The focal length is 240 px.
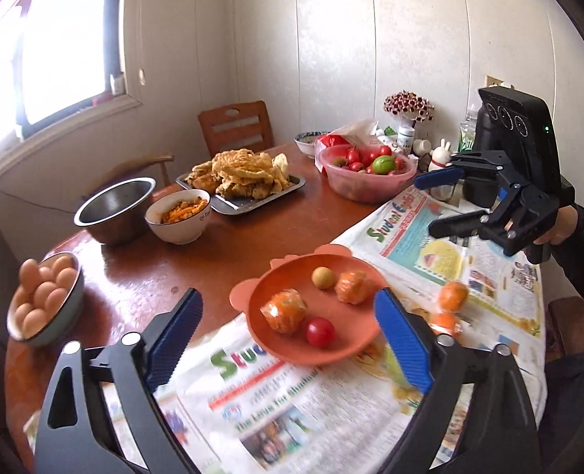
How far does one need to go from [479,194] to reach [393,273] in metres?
0.37

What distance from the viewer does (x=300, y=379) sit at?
187 millimetres

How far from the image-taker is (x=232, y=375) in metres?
0.19

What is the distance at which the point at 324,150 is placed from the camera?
0.50 metres

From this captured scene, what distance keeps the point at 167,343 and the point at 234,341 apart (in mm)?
157

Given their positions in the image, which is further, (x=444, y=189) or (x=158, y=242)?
(x=444, y=189)

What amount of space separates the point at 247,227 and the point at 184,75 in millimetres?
1105

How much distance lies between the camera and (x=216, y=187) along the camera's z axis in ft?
1.64

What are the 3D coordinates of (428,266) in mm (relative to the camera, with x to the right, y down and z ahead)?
(198, 44, 298)

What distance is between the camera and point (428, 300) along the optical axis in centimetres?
25.1

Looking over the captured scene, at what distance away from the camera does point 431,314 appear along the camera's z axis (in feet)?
0.77

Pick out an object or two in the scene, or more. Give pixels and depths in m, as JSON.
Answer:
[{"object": "small tan fruit", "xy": [323, 277], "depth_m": 0.265}, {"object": "newspaper", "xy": [318, 410], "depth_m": 0.161}, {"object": "cherry tomato", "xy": [319, 332], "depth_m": 0.204}, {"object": "desk", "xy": [154, 276], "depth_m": 0.296}]

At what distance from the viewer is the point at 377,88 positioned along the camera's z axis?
0.79 meters

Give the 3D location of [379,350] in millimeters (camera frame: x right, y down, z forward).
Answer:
(89, 115, 207)

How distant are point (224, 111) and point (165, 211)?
0.90 metres

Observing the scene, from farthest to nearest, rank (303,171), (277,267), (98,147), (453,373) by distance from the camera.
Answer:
1. (98,147)
2. (303,171)
3. (277,267)
4. (453,373)

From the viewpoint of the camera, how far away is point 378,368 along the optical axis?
0.19 meters

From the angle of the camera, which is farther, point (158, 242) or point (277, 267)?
point (158, 242)
